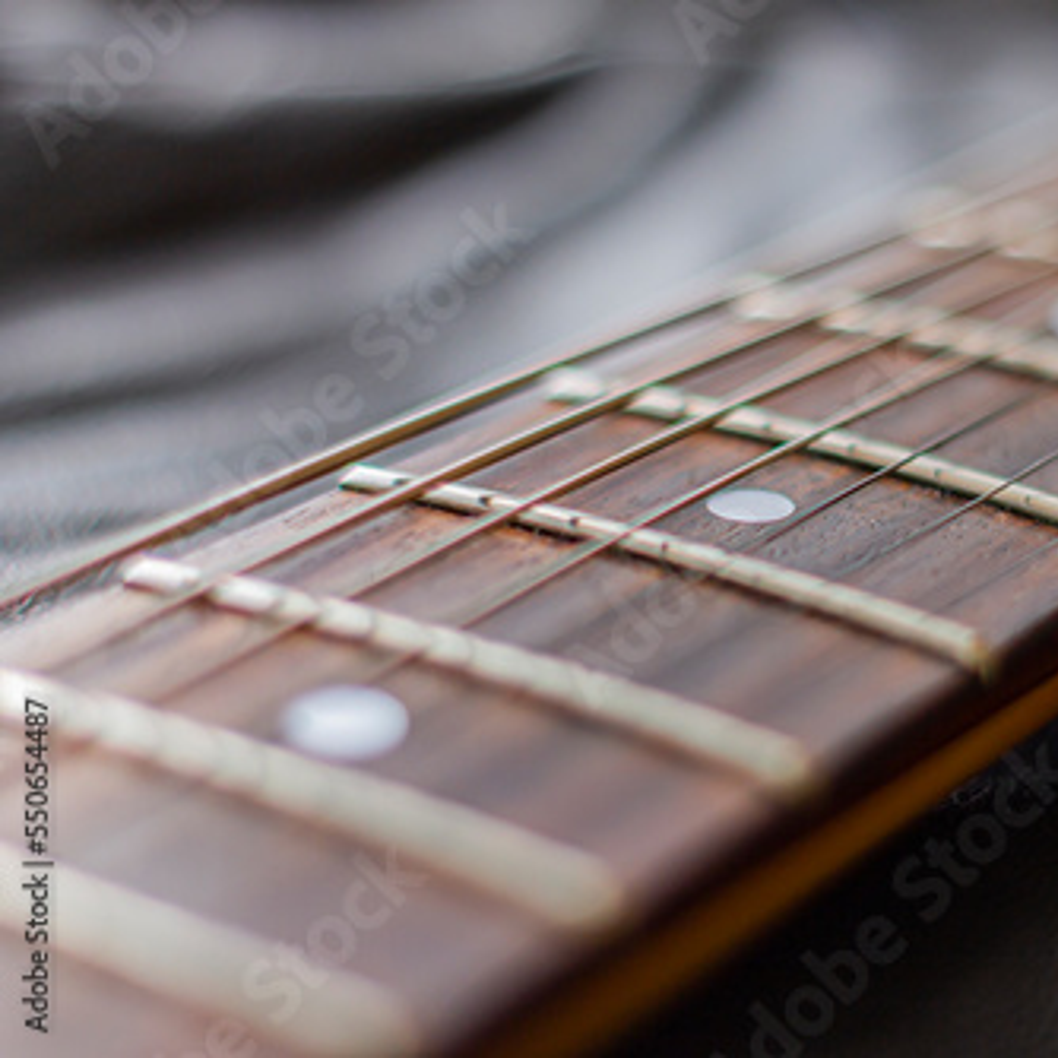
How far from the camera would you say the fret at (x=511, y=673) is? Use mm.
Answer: 142 mm
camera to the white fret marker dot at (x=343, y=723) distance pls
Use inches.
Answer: 5.4 in
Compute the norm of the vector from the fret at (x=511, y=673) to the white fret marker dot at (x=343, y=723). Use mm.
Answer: 10 mm
